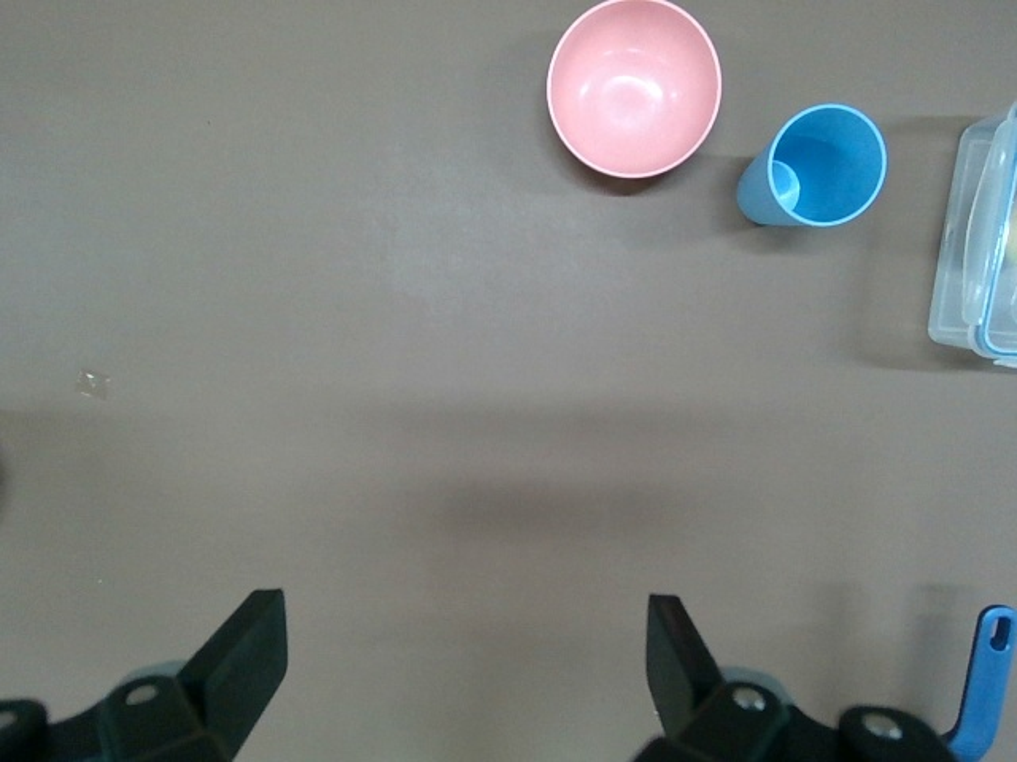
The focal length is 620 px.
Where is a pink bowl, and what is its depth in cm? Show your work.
Pixel: (633, 78)
Edges: (547, 88), (720, 88)
Size in the image = 720 - 547 = 173 px
Actual size ~ 13.6 cm
Distance = focal length * actual size / size in the image = 620 * 13.6 / 173 = 48.7 cm
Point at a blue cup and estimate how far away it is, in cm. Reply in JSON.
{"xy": [817, 175], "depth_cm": 50.5}
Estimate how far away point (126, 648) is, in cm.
60.3
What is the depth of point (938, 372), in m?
0.56
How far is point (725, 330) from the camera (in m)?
0.55
